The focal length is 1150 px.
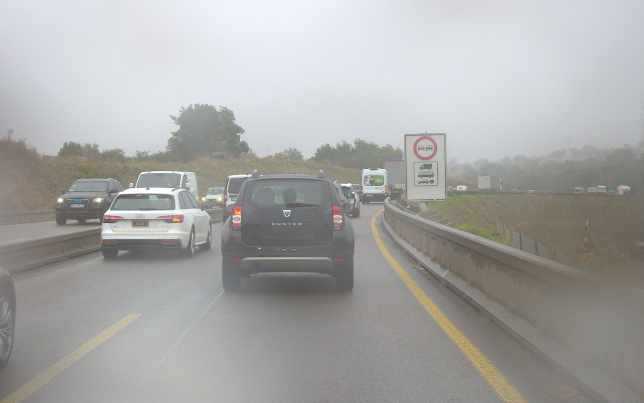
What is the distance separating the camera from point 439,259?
1836 centimetres

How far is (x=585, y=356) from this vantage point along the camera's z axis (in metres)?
8.28

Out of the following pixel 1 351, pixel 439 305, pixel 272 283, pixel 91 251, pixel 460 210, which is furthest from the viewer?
pixel 460 210

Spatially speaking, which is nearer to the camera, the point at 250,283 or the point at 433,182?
the point at 250,283

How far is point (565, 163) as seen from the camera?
33738 millimetres

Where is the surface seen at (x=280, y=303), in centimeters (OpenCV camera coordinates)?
(-52, 137, 1503)

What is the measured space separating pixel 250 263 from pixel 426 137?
1995 cm

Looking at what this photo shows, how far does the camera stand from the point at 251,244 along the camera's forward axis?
1495 centimetres

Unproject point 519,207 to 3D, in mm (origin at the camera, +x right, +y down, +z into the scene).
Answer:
(5898, 303, 33967)

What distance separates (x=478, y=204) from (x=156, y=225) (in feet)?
47.6

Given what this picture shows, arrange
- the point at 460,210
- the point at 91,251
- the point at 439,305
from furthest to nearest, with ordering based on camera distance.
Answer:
the point at 460,210
the point at 91,251
the point at 439,305

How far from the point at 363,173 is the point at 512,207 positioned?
4.51 metres

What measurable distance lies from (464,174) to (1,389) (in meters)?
26.8

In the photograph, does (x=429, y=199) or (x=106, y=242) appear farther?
(x=429, y=199)

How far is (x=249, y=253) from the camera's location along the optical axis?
1496 centimetres

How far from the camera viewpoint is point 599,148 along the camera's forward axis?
33629 millimetres

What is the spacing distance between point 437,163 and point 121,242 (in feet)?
47.6

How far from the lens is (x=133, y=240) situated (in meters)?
21.9

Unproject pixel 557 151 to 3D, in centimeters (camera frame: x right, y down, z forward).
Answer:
(699, -132, 3372)

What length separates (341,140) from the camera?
113 feet

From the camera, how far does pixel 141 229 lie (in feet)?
72.0

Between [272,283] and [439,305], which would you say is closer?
[439,305]

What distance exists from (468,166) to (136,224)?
14718mm
